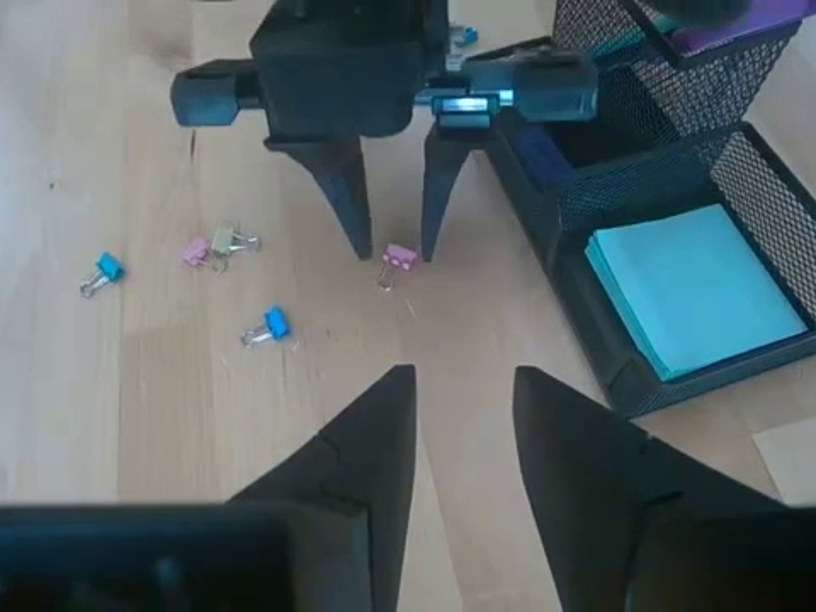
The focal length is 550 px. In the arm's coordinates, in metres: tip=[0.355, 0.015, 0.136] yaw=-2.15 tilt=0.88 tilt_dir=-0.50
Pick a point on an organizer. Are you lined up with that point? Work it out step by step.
Organizer: at (728, 223)
Spot straight below the gripper: (479, 513)
Error right in the image ~ 0.131 m
Error up in the image ~ 0.134 m
Image right, in the arm's axes = (cos(yaw), sin(yaw)) = (cos(-2.15), sin(-2.15)) = (-0.547, -0.837)
Image up, in the arm's axes = (-sin(yaw), cos(yaw)) = (0.837, -0.547)
Move = error right * image right + error up * image up = 0.131 * (-0.547, -0.837) + 0.134 * (0.837, -0.547) = (0.041, -0.183) m
Target = tip + move = (0.355, 0.015) + (0.041, -0.183) = (0.396, -0.168) m
Distance to move = sqrt(0.041**2 + (-0.183)**2) = 0.188 m
Lined up (within 0.02 m)? 0.188 >= 0.02, so no
